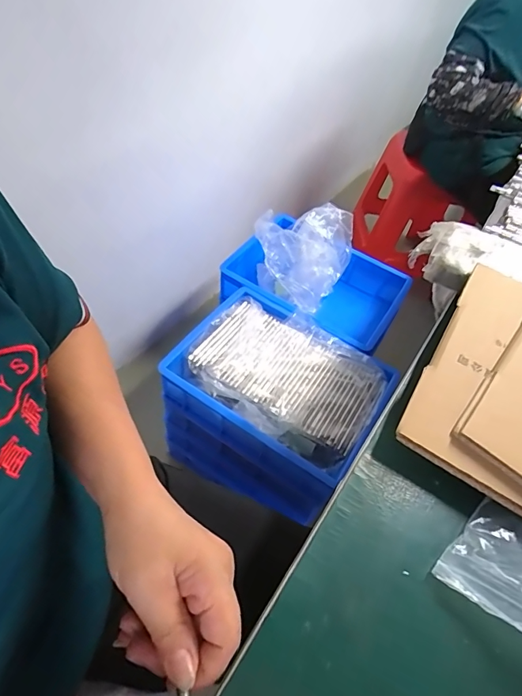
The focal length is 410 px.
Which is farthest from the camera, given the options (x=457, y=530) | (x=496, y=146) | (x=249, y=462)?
(x=496, y=146)

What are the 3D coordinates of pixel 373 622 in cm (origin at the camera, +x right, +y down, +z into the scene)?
(8.3, 20.3, 30.3)

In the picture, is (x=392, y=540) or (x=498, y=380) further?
(x=498, y=380)

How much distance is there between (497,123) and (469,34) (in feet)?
0.897

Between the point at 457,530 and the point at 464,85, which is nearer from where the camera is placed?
the point at 457,530

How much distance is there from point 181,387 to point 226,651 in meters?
0.590

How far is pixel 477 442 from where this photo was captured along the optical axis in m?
0.362

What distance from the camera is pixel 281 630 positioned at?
0.958 ft

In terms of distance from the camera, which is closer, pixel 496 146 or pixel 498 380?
pixel 498 380

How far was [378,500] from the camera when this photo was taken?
35.8 centimetres

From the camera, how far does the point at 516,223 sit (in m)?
0.593

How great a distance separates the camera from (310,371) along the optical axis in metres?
0.867

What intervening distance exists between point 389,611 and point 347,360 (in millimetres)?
587

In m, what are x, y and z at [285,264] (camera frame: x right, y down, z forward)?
(0.059, -0.200, 0.989)

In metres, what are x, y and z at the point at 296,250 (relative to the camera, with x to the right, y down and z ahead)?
(0.087, -0.239, 1.011)

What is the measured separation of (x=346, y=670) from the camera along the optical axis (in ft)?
0.924

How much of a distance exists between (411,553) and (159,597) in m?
0.207

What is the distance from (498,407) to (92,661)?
46.1cm

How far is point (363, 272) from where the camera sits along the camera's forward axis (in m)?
1.125

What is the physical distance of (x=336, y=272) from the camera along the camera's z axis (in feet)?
3.372

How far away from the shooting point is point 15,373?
0.725ft

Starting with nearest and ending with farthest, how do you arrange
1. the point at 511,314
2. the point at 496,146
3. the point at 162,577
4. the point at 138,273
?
1. the point at 162,577
2. the point at 511,314
3. the point at 496,146
4. the point at 138,273

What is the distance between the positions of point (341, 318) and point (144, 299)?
0.743m
